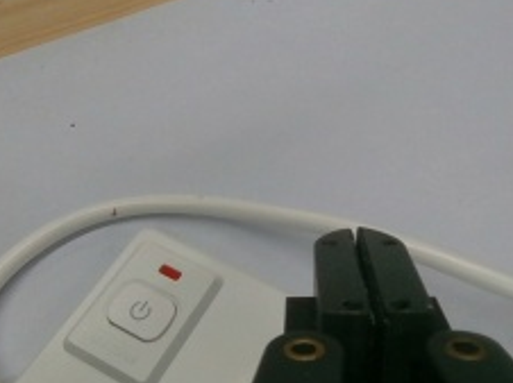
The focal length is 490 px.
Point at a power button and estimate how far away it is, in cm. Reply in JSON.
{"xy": [141, 309], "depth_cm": 13.6}
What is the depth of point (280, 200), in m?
0.190
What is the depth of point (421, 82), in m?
0.226
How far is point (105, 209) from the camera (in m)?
0.179
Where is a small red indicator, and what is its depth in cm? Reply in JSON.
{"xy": [169, 270], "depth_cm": 14.3}
